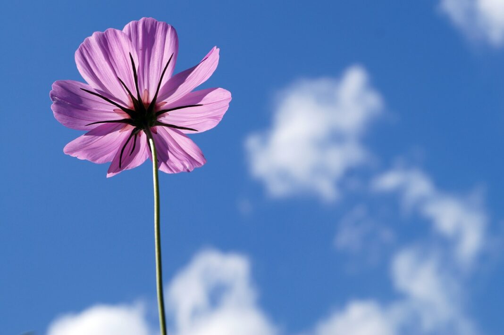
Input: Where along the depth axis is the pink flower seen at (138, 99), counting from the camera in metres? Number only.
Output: 0.330
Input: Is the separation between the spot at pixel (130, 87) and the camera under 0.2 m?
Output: No.
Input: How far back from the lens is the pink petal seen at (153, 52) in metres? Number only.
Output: 0.328
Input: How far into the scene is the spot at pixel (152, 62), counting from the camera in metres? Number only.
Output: 0.329
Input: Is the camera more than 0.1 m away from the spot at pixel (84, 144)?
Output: Yes.
